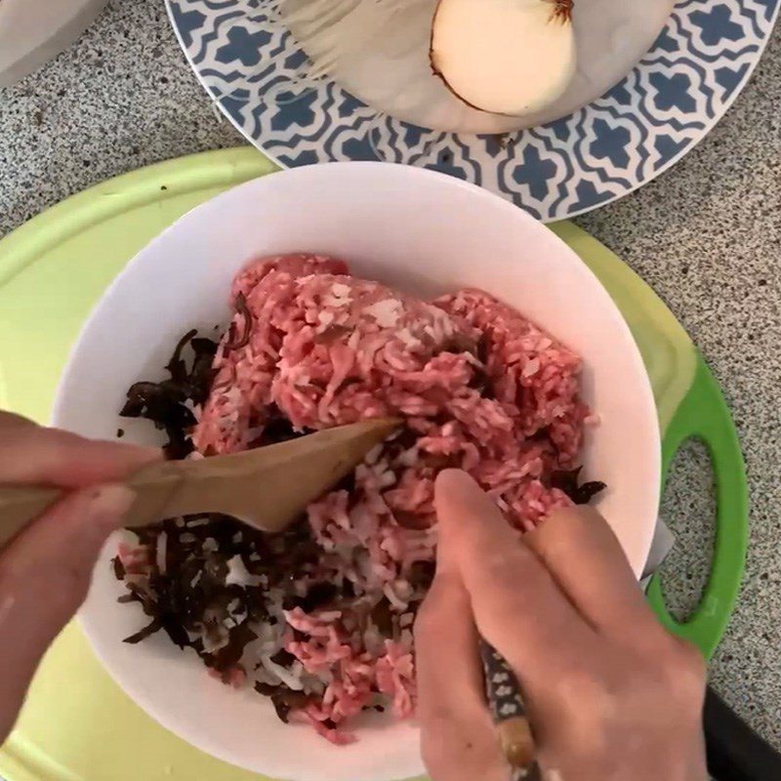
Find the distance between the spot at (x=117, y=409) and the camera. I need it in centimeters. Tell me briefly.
It's about 57.8cm away.
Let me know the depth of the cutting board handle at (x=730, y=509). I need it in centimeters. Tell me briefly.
Somewhere near 63.9cm.
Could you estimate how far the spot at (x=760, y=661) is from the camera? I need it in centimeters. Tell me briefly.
Roughly 65.0cm.
